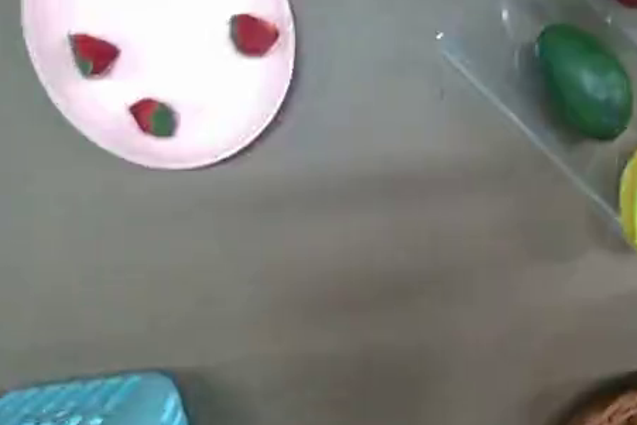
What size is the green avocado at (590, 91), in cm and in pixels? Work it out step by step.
Real size ≈ 9.1 cm
Edges: (565, 24), (608, 139)
Size in the image = √((608 - 565)² + (139 - 24)²) = 123 px
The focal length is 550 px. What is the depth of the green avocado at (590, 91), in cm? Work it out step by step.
Distance from the camera = focal length · real size / size in the image = 550 · 9.1 / 123 = 40.7 cm
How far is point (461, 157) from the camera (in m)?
0.491
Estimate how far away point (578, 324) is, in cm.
55.8
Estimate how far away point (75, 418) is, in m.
0.420
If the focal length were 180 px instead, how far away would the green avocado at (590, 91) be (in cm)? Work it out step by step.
Distance from the camera = focal length · real size / size in the image = 180 · 9.1 / 123 = 13.3 cm
